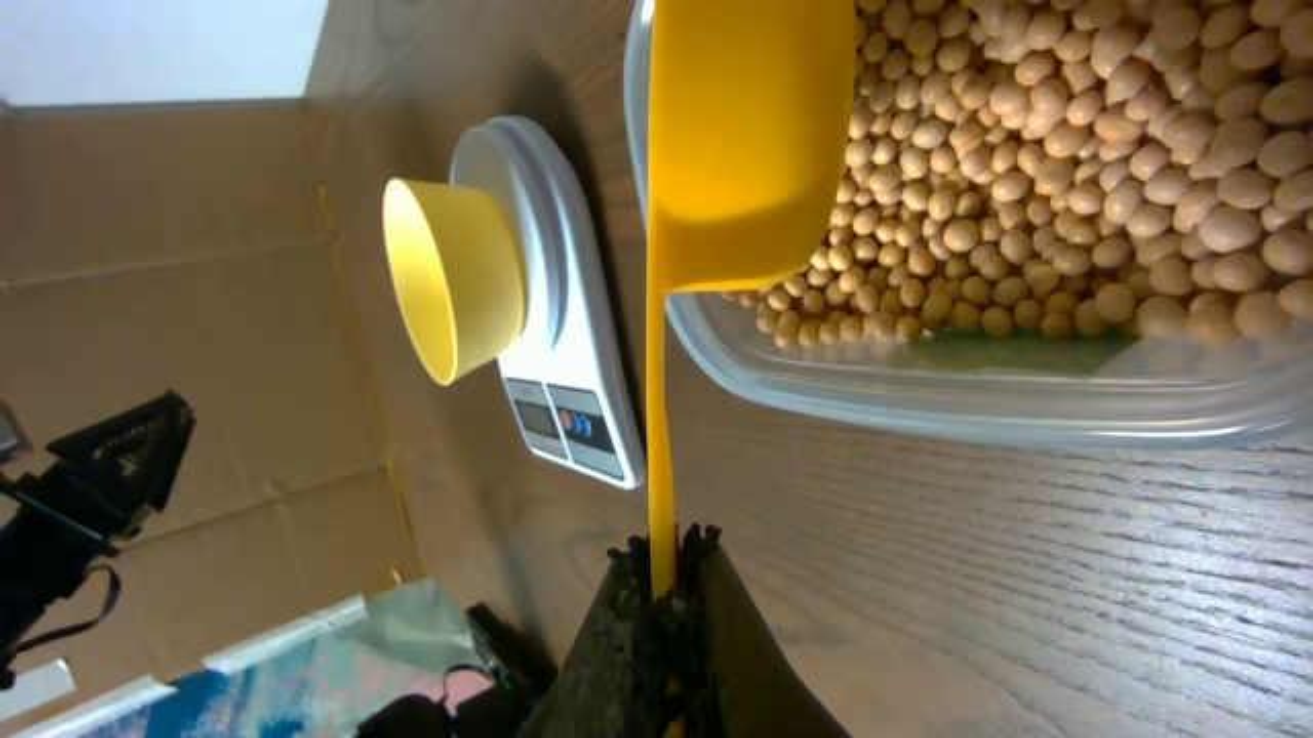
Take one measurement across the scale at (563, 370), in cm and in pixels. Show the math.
Real size ≈ 21.6 cm
Opposite edges: (498, 118), (594, 476)
Size in pixels = √((594 − 498)² + (476 − 118)²) = 371 px
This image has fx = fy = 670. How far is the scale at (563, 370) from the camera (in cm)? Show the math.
Depth = focal length × real size ÷ size in pixels = 670 × 21.6 ÷ 371 = 39.0 cm
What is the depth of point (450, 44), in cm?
47.5
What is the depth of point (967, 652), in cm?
22.5
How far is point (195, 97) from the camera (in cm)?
95.6
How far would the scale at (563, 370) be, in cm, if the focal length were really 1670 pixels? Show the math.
Depth = focal length × real size ÷ size in pixels = 1670 × 21.6 ÷ 371 = 97.2 cm
